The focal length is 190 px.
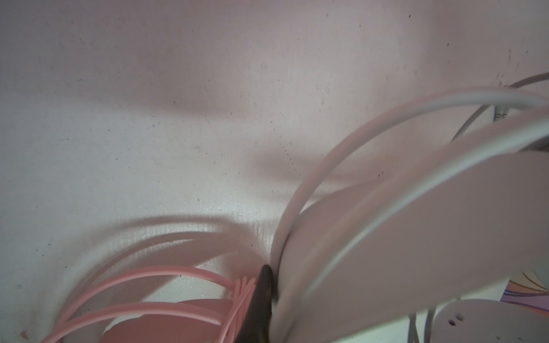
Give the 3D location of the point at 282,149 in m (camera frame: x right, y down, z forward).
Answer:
(0.006, -0.016, 0.174)

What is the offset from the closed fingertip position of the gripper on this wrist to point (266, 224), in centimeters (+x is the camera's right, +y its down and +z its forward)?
(-0.8, 0.1, 9.5)

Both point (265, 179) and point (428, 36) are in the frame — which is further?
point (428, 36)

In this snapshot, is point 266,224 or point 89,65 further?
point 266,224

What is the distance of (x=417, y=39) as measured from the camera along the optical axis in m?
0.19

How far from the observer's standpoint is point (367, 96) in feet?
0.62

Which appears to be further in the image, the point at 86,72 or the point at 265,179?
the point at 265,179

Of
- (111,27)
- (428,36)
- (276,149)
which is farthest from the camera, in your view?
(428,36)

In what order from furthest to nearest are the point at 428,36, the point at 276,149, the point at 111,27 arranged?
the point at 428,36
the point at 276,149
the point at 111,27

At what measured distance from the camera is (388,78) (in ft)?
0.64

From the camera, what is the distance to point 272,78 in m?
0.15

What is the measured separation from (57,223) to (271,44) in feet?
0.63

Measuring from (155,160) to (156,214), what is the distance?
0.04 meters

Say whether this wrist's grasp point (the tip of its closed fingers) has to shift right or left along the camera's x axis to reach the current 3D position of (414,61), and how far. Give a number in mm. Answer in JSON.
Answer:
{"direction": "right", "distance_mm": 145}

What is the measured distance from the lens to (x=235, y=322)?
0.13 m

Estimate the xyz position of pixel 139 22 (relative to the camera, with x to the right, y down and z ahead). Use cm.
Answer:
(-8.5, -8.6, 12.0)

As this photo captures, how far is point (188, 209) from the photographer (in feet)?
0.52

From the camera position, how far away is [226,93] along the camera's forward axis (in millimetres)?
147

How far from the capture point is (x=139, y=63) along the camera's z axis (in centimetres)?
12.5

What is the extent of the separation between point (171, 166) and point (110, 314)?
9.3cm

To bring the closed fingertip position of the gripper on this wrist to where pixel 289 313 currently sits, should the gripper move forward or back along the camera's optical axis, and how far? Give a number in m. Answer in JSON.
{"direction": "back", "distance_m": 0.032}

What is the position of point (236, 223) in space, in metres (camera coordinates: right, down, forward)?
(-0.036, 0.048, 0.178)

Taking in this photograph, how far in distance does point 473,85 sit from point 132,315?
16.99 inches

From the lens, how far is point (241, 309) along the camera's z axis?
13.7cm

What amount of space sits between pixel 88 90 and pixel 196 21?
8.0cm

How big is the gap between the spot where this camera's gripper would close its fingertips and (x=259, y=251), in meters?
0.10

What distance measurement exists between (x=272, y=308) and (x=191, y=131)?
123mm
